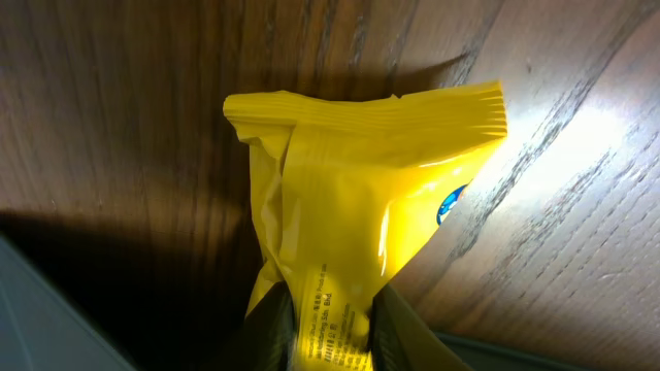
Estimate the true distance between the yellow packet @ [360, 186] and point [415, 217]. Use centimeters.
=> Approx. 1.5 cm.
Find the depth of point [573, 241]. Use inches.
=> Approx. 4.3 in.
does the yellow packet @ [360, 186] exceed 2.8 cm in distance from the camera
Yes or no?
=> Yes.
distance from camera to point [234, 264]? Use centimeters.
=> Approx. 12.7 cm.
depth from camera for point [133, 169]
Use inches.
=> Approx. 4.2 in.
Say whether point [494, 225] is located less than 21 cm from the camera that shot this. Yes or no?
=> Yes.
